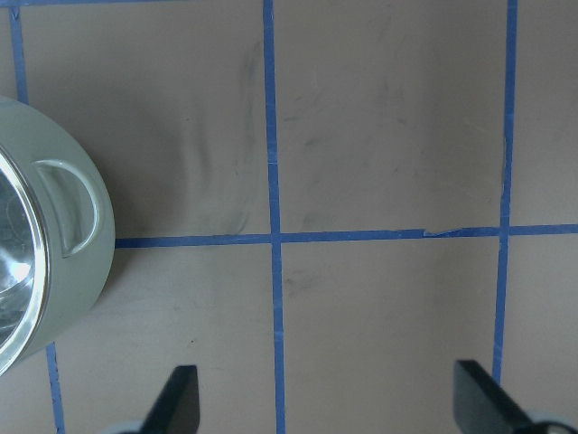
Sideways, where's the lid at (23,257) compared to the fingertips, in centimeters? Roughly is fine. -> Left by 26 centimeters
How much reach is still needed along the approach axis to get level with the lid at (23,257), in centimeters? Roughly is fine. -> 23 centimeters
